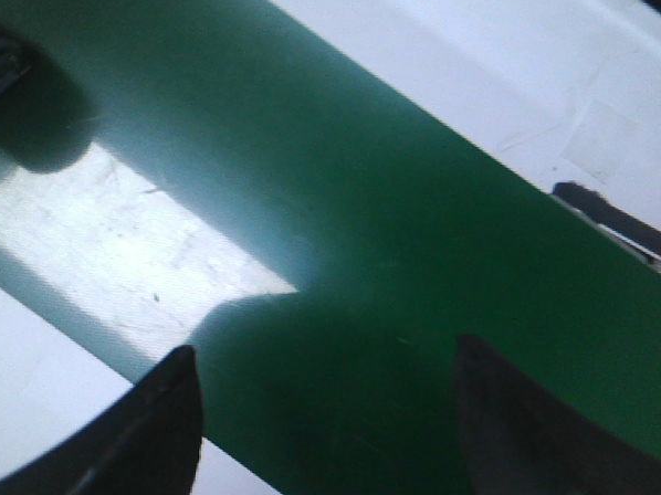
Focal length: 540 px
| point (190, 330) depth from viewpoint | 19.5 cm |
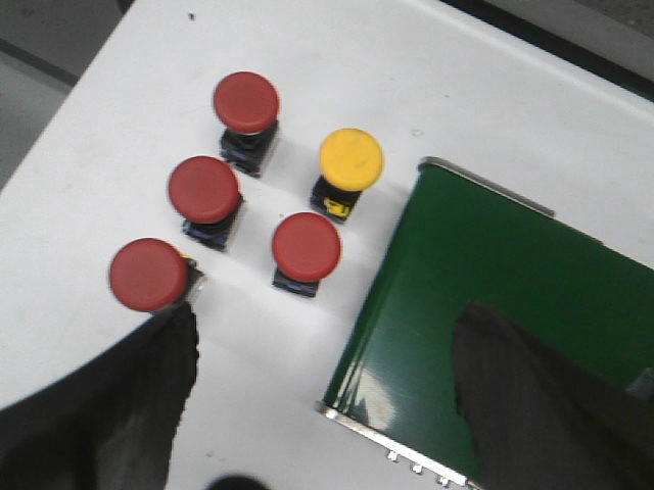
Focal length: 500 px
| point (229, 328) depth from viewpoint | 32.4 cm |
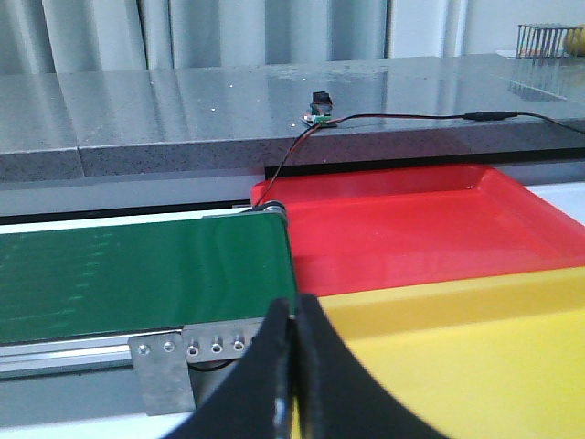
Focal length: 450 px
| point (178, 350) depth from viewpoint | 28.9 cm |
